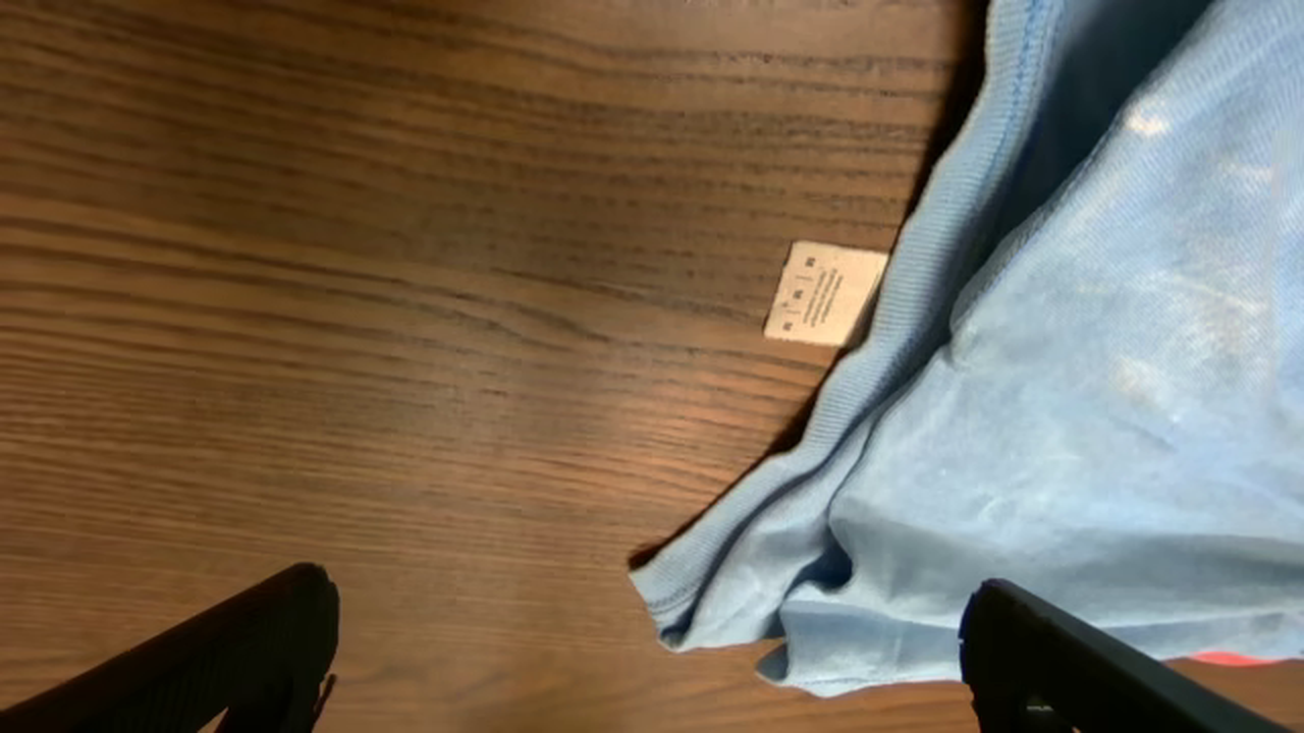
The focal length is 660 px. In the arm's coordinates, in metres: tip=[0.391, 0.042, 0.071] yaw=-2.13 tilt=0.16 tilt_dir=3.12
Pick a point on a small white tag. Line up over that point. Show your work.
Small white tag: pixel (820, 292)
Where the gripper would land: (624, 322)
Offset right in the picture ≈ 0.047 m
Offset up in the picture ≈ 0.007 m
Picture right, in the arm's axes = (cos(yaw), sin(yaw)) = (cos(-2.13), sin(-2.13)) = (-0.531, -0.848)
Picture up, in the arm's axes = (-sin(yaw), cos(yaw)) = (0.848, -0.531)
Move = offset right * picture right + offset up * picture up = 0.047 * (-0.531, -0.848) + 0.007 * (0.848, -0.531) = (-0.019, -0.044) m
New position = tip + move = (0.391, 0.042) + (-0.019, -0.044) = (0.372, -0.002) m
Length of the move = sqrt((-0.019)^2 + (-0.044)^2) = 0.048 m
Lined up to begin with (within 0.02 m)? 0.048 >= 0.02, so no
